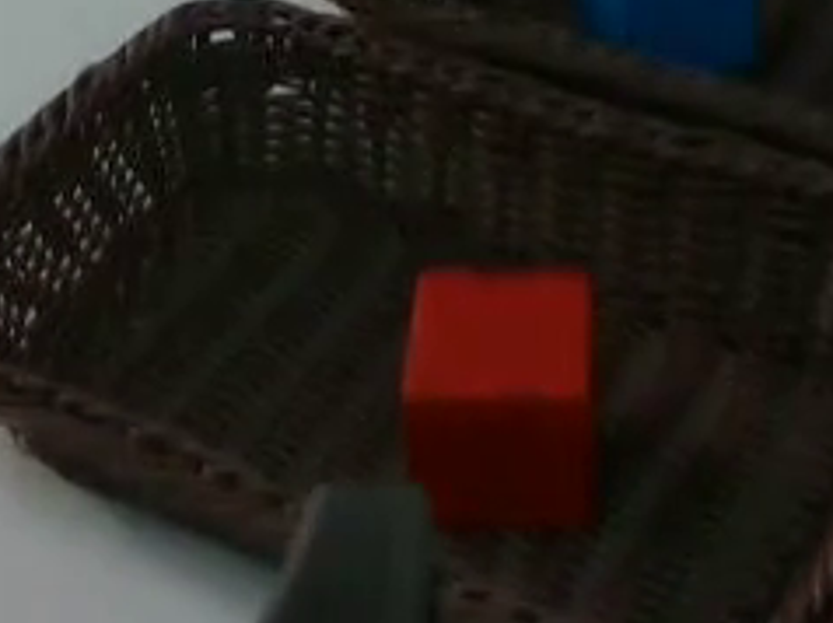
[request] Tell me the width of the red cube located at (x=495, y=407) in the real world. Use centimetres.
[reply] 4.8 centimetres
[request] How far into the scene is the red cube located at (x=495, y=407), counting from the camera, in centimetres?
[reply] 55.3 centimetres
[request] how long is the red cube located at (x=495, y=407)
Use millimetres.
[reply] 68 millimetres
